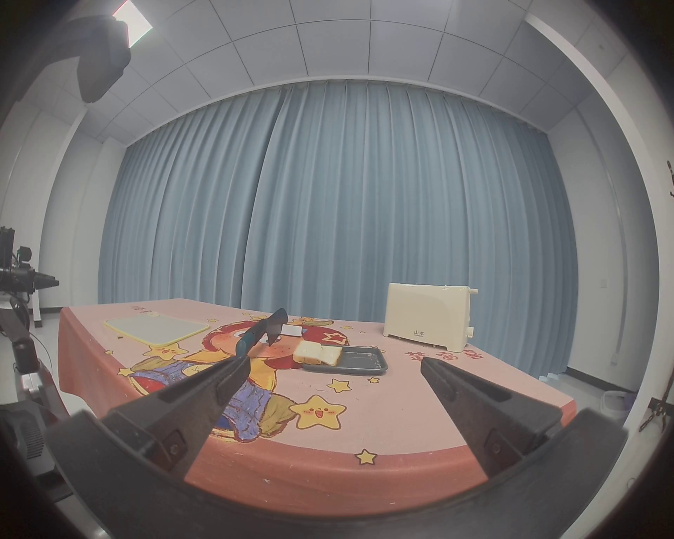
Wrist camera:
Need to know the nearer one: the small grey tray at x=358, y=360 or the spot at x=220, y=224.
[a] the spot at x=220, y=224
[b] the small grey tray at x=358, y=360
b
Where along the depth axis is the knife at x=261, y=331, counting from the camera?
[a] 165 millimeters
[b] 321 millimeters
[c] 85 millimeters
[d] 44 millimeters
b
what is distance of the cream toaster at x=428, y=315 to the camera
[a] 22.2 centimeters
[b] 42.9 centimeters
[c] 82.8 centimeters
b
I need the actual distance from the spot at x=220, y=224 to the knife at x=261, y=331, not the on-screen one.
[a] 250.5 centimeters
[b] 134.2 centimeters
b
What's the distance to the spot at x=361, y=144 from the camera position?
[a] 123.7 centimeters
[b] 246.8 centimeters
a
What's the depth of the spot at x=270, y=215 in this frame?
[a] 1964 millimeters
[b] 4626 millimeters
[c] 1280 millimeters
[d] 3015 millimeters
c
